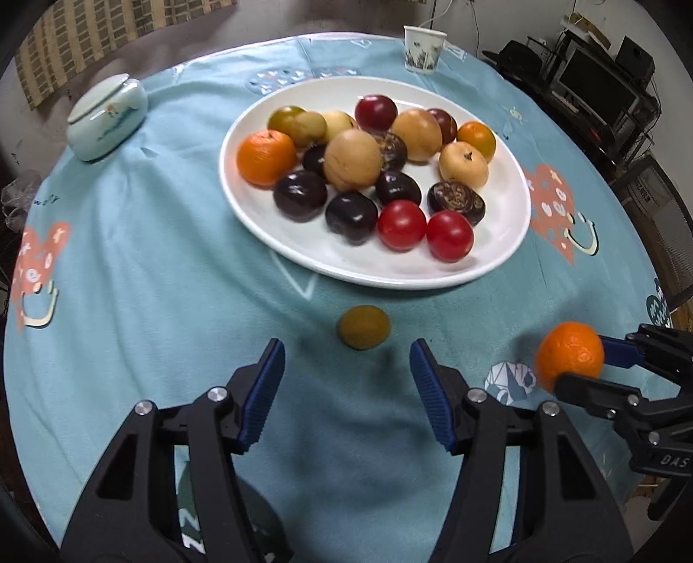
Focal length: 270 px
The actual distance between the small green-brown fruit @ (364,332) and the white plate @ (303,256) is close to 5.0 centimeters.
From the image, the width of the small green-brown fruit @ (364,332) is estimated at 2.9 centimeters.
